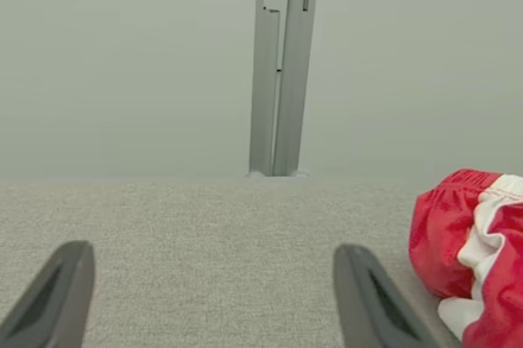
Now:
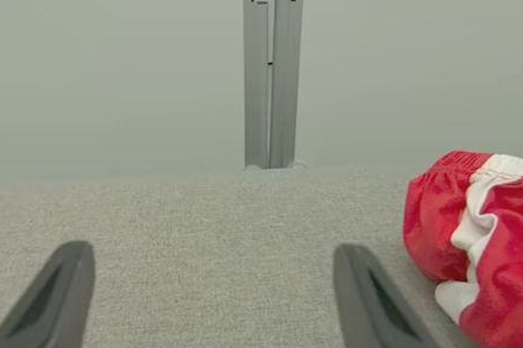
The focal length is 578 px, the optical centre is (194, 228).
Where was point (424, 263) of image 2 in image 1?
[429, 278]
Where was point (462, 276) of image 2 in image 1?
[467, 293]
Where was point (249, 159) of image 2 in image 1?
[252, 166]
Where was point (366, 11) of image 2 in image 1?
[377, 24]
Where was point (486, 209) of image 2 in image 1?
[494, 228]
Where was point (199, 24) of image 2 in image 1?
[210, 28]
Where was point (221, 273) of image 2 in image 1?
[226, 279]
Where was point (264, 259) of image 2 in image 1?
[269, 266]
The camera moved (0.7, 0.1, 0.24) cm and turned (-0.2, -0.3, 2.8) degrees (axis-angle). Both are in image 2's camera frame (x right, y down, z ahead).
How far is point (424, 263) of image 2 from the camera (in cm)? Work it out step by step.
In image 1: (429, 278)
Lens distortion: small
With the camera's turn undone = (429, 278) rotated by (0.2, 0.3, -2.8) degrees = (435, 264)
Shift in x = 435 - 424 = 11 px
Pixels from centre = 435 - 194 = 241 px
Depth = (focal length * move right - pixels from centre * move ahead) / shift = (578 * 0.7 - 241 * 0.24) / 11 = (404.6 - 57.84) / 11 = 346.76 / 11 = 31.5 cm
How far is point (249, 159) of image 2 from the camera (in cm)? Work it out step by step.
In image 1: (252, 166)
Lens distortion: small
With the camera's turn undone = (252, 166) rotated by (0.2, 0.3, -2.8) degrees = (252, 161)
Shift in x = 252 - 249 = 3 px, too small to triangulate
Estimated depth: about 84.9 cm
